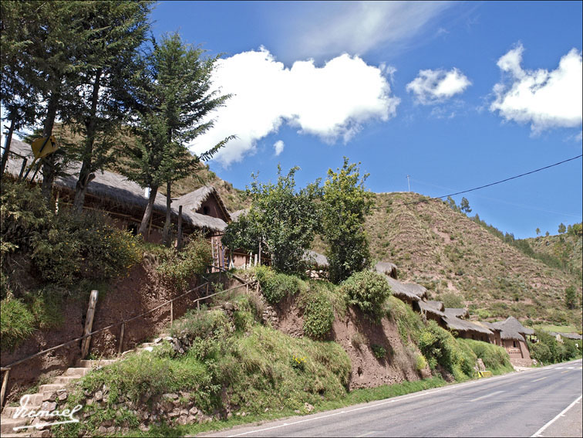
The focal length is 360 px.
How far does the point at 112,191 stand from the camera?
18531mm

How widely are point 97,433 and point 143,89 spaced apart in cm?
1429

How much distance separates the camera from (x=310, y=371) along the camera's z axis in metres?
16.2

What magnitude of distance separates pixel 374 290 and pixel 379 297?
60cm

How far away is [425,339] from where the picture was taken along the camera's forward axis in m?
26.3

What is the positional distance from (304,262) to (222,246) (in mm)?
5750

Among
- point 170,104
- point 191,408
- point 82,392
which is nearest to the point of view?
point 82,392

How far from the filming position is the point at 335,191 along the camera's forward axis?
958 inches

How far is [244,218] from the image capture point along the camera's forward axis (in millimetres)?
21125

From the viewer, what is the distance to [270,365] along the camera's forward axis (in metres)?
14.7

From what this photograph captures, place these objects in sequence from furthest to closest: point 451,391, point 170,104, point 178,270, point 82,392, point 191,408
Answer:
1. point 451,391
2. point 170,104
3. point 178,270
4. point 191,408
5. point 82,392

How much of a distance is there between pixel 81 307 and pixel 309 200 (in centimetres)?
1320

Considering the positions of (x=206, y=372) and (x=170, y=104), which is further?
(x=170, y=104)

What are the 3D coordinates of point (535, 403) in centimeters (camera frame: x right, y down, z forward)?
(1007, 761, 1496)

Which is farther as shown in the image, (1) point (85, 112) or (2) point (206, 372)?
(1) point (85, 112)

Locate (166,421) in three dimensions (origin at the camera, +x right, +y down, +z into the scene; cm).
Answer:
(-362, 584, 1048)

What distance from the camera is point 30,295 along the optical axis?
10.3 metres

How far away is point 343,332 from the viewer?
20.0 m

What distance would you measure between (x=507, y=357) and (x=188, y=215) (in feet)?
146

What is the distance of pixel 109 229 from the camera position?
1318cm

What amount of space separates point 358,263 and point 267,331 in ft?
29.9

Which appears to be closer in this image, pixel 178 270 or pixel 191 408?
pixel 191 408

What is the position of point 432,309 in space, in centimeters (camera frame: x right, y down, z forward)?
(1428, 915, 3678)
